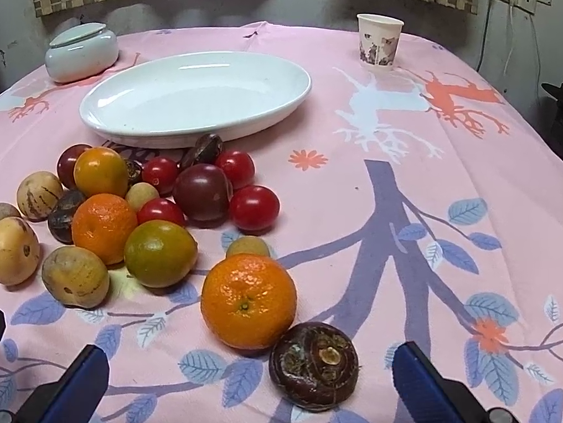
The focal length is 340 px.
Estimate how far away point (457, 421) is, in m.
0.06
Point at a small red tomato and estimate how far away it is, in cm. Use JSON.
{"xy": [255, 204], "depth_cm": 21.6}
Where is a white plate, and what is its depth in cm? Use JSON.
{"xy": [169, 101], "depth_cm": 36.9}
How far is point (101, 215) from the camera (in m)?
0.19
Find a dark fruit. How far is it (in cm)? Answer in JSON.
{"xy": [313, 361], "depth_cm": 14.2}
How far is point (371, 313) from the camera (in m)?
0.18
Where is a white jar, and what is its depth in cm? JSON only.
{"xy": [83, 51], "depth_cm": 44.9}
